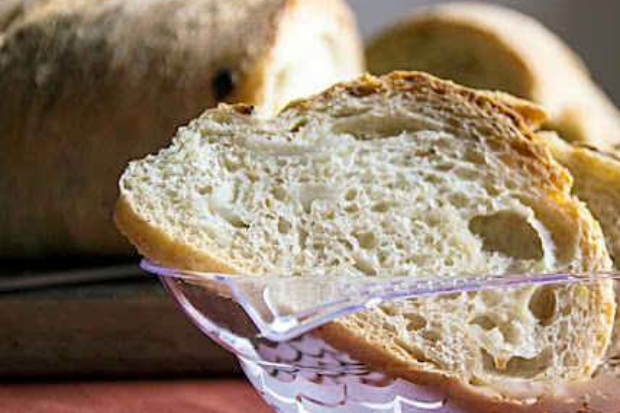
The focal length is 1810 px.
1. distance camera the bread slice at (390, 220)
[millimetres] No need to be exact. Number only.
400
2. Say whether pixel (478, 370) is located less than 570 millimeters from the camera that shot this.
Yes.
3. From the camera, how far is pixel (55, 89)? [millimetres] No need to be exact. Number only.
549
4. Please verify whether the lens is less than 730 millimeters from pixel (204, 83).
Yes.
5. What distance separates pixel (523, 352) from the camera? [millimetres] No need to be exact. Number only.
393
